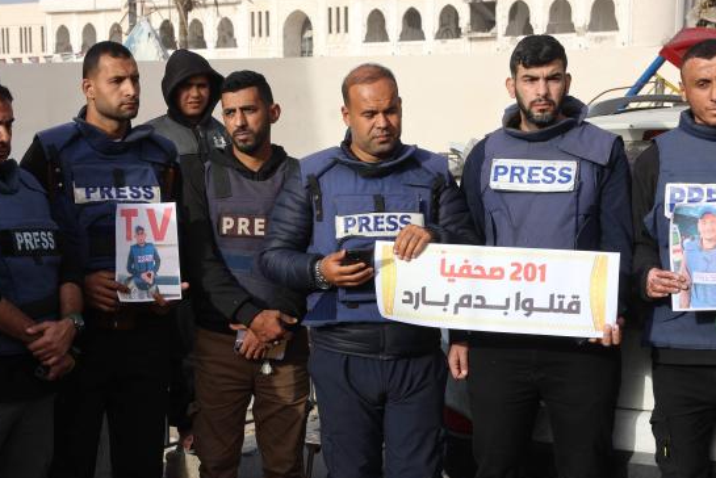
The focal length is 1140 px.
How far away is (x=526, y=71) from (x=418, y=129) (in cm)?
1648

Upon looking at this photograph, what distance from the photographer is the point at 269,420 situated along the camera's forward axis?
14.3 feet

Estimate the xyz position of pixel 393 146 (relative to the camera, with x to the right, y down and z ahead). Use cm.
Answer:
(13, -33, 403)

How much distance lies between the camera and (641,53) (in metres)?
20.0

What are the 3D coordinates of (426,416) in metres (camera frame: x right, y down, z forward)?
(0.24, 0.63, 4.00)

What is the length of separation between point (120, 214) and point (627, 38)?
6233 cm

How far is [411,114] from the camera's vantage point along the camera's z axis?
2038 centimetres

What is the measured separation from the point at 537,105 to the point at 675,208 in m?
0.59

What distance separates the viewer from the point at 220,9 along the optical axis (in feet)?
258

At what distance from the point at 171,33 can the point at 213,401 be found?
252 ft

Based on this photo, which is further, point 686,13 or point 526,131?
point 686,13

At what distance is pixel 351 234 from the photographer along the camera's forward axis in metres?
4.02

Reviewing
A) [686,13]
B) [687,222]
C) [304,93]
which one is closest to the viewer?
[687,222]

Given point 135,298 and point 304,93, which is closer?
point 135,298

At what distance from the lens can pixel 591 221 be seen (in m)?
3.99

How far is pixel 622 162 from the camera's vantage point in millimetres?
3997

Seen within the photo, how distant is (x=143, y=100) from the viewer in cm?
1767

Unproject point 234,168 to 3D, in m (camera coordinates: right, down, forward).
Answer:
(-0.47, -0.27, 4.34)

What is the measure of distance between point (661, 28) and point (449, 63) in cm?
4580

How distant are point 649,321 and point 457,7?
6723 centimetres

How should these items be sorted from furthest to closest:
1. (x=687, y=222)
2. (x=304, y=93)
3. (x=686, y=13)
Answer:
(x=686, y=13), (x=304, y=93), (x=687, y=222)

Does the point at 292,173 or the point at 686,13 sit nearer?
the point at 292,173

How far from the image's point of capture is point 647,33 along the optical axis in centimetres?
6294
